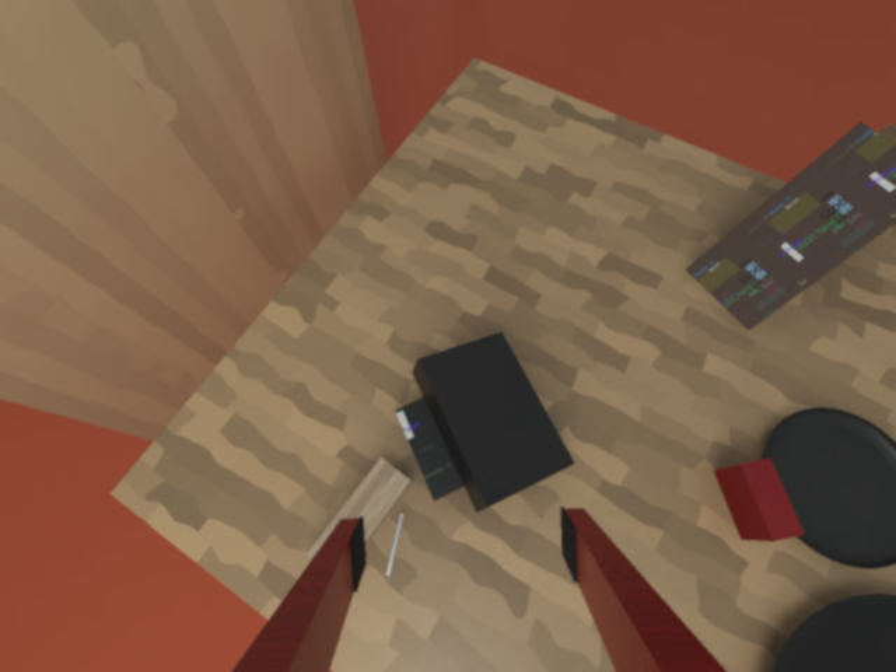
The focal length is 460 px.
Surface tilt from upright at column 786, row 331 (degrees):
90
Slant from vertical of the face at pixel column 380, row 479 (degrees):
90
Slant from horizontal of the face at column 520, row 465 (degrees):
17
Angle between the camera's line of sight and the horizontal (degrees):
68
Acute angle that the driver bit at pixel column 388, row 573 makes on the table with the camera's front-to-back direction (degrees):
16
